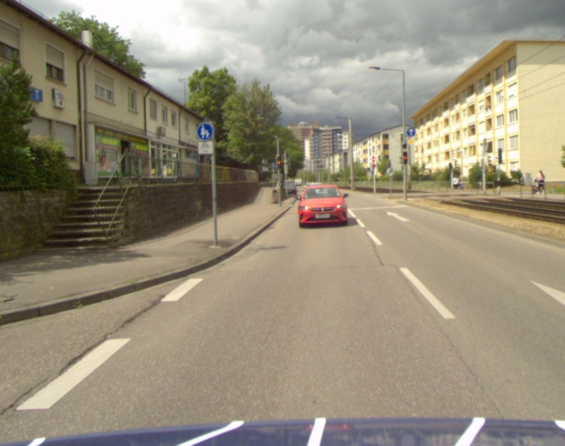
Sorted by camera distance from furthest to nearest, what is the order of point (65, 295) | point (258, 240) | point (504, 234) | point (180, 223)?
1. point (180, 223)
2. point (258, 240)
3. point (504, 234)
4. point (65, 295)

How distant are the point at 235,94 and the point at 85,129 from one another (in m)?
33.7

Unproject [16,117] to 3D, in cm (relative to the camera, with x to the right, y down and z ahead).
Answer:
(-508, -207, 938)

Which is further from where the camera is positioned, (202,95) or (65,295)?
(202,95)

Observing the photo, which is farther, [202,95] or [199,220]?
[202,95]

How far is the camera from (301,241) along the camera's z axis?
1345 cm

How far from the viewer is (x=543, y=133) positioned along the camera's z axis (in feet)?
142

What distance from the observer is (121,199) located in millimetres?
12983

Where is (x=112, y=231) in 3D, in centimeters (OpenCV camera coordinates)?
(-406, 17, 1178)

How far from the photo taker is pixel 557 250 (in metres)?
8.86

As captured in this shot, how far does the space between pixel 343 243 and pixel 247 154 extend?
35.3 metres

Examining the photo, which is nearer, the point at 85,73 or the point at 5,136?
the point at 5,136

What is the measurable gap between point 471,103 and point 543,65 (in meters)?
15.6

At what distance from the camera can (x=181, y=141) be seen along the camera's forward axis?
1529 inches

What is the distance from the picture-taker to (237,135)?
45.2 metres

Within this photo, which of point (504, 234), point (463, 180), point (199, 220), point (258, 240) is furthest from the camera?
point (463, 180)

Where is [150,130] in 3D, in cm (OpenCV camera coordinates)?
(-851, -616, 3127)

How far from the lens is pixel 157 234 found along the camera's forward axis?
1476 centimetres

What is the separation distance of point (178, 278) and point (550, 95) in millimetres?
46390

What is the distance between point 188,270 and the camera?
914 centimetres

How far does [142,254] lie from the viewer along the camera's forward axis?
11.3 meters

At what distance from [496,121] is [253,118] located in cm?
2715

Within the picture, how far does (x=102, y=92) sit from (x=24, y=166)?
49.7ft
